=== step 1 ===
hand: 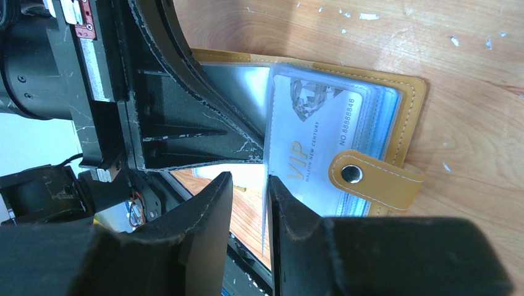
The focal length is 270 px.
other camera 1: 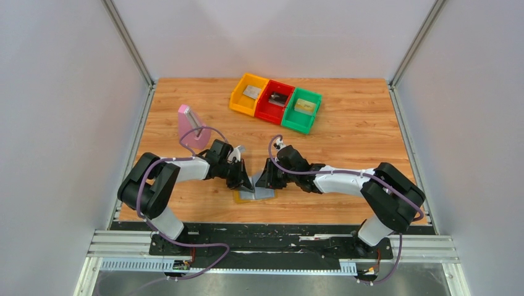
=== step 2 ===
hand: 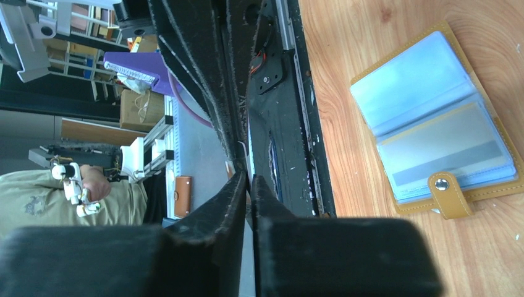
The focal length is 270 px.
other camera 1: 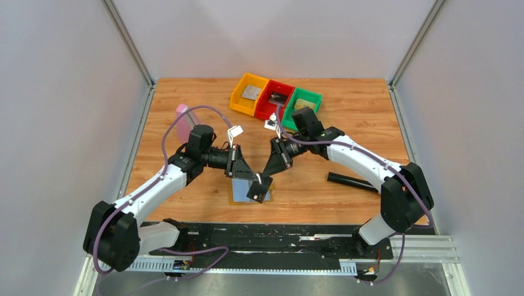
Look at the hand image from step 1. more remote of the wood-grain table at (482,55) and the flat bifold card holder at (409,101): flat bifold card holder
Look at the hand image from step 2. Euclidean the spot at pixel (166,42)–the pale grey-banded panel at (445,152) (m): 0.236
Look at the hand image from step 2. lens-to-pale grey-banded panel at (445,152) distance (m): 0.227
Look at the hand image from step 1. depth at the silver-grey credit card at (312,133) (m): 0.149
